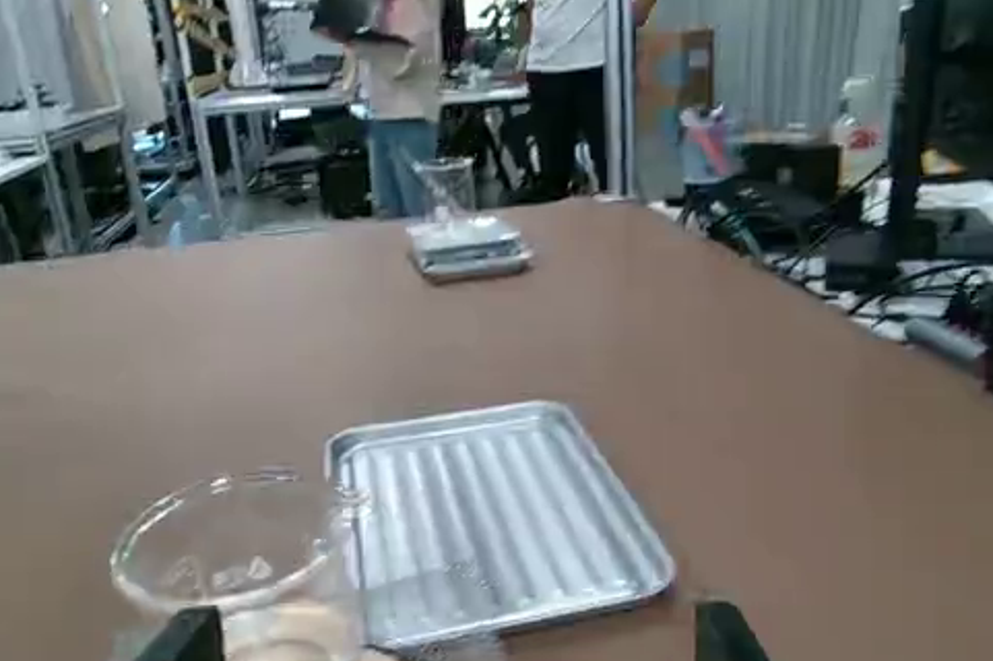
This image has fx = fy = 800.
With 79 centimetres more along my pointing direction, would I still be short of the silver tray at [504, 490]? no
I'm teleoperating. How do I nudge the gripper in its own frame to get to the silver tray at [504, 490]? 0.3 centimetres to the right, 10.6 centimetres down, 39.7 centimetres forward
